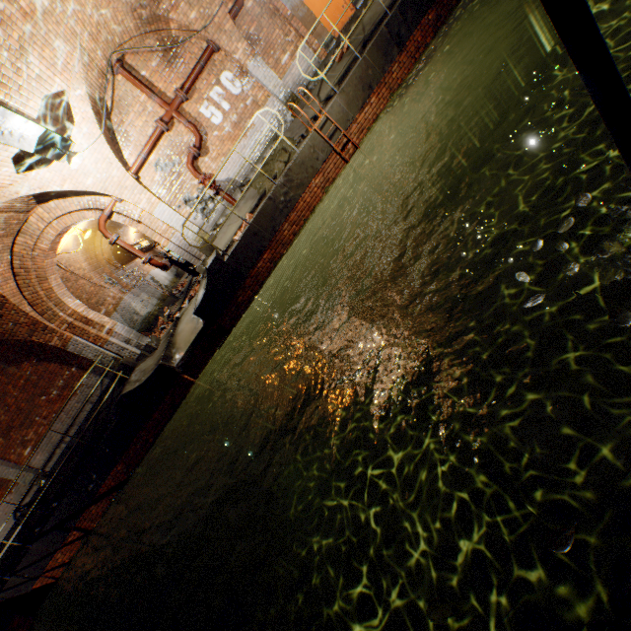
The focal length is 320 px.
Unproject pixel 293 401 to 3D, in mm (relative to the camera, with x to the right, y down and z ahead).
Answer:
(-729, 2835, 10367)

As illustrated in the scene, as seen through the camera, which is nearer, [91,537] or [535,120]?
[535,120]

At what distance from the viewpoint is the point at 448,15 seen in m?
8.25

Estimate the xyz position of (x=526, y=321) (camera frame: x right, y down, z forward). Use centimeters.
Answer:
(450, 14, 671)

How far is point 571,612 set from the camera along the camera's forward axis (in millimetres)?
4020

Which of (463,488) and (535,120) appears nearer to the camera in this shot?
(463,488)

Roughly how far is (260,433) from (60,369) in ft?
22.1

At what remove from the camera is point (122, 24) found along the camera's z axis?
7.29 m

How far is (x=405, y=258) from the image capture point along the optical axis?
9.78 meters

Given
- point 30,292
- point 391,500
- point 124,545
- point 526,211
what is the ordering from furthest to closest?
point 124,545
point 30,292
point 526,211
point 391,500

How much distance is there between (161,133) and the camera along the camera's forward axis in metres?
8.95

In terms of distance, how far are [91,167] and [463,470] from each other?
444 inches

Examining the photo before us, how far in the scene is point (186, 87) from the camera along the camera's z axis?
8.77 m

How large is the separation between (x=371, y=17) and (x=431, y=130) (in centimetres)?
385

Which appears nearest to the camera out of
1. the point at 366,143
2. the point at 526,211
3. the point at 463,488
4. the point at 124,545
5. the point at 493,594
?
the point at 493,594

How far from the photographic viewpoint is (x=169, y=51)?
8578 millimetres

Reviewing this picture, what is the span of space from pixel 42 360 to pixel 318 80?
12.2 m

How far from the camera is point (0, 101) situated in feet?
16.9

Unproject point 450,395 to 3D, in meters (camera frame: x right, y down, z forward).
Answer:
(3.03, 1.81, 7.09)

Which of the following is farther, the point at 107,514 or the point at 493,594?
the point at 107,514

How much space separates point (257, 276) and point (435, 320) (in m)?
4.98

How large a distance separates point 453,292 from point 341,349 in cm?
370

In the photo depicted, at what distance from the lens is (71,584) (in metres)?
9.98
